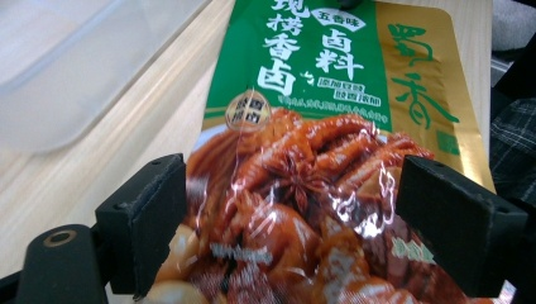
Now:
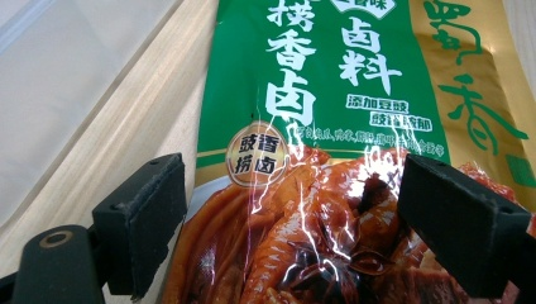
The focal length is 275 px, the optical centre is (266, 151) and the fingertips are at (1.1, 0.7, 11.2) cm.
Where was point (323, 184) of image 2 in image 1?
[293, 133]
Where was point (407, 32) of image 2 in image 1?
[374, 41]
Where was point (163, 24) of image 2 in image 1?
[190, 22]
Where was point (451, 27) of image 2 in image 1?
[409, 42]
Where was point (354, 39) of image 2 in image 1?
[331, 43]
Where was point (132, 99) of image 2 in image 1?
[163, 71]
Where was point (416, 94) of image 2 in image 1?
[372, 81]
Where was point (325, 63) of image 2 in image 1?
[306, 57]
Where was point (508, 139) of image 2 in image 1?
[441, 120]
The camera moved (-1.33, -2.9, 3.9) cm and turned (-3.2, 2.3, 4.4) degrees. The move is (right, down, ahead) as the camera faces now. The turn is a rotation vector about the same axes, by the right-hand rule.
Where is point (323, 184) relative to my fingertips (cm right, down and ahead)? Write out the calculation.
In image 1: (293, 133)
Lens distortion: small
Without the rotation = (293, 133) rotated by (3.2, -2.3, -4.4) degrees = (280, 116)
Disparity in y = 116 − 184 = -68 px
Pixels from centre = 116 − 151 = -35 px
Depth = (focal length × move down − pixels from centre × move ahead) ÷ disparity = (275 × (-2.9) − (-35) × 3.9) ÷ (-68) = (-797.5 − (-136.5)) ÷ (-68) = -661 ÷ (-68) = 9.7 cm
Right of the camera = (x − centre x) × depth ÷ focal length = (323 − 266) × 9.7 ÷ 275 = 2.0 cm
Down from the camera = (y − centre y) × depth ÷ focal length = (184 − 151) × 9.7 ÷ 275 = 1.2 cm
From the fingertips = (right, down, depth) − fingertips = (2.0, 1.2, 9.7) − (1.1, 0.7, 11.2) = (0.9, 0.5, -1.5) cm
If I closed now, would that point be between the fingertips? yes
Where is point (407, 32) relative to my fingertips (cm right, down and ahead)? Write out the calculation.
In image 1: (374, 41)
Lens distortion: small
Without the rotation = (374, 41) rotated by (3.2, -2.3, -4.4) degrees = (355, 17)
Disparity in x = 355 − 407 = -52 px
Pixels from centre = 355 − 266 = 89 px
Depth = (focal length × move right − pixels from centre × move ahead) ÷ disparity = (275 × (-1.33) − 89 × 3.9) ÷ (-52) = (-365.75 − 347.1) ÷ (-52) = -712.85 ÷ (-52) = 13.7 cm
Right of the camera = (x − centre x) × depth ÷ focal length = (407 − 266) × 13.7 ÷ 275 = 7.0 cm
Down from the camera = (y − centre y) × depth ÷ focal length = (32 − 151) × 13.7 ÷ 275 = -5.9 cm
From the fingertips = (right, down, depth) − fingertips = (7.0, -5.9, 13.7) − (1.1, 0.7, 11.2) = (5.9, -6.6, 2.5) cm
If I closed now, would that point be between the fingertips? no
